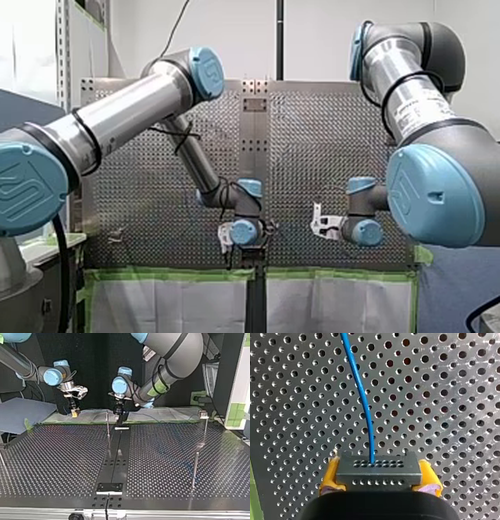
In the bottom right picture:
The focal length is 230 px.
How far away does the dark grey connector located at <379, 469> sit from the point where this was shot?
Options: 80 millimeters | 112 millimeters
112 millimeters

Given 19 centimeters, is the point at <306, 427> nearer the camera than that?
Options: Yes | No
No

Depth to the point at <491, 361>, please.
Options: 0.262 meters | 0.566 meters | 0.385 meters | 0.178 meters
0.262 meters

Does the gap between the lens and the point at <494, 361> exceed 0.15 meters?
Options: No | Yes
Yes

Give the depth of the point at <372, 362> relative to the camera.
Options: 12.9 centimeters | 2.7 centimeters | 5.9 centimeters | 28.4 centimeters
28.4 centimeters

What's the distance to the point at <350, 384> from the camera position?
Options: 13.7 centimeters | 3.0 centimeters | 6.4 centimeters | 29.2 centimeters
29.2 centimeters

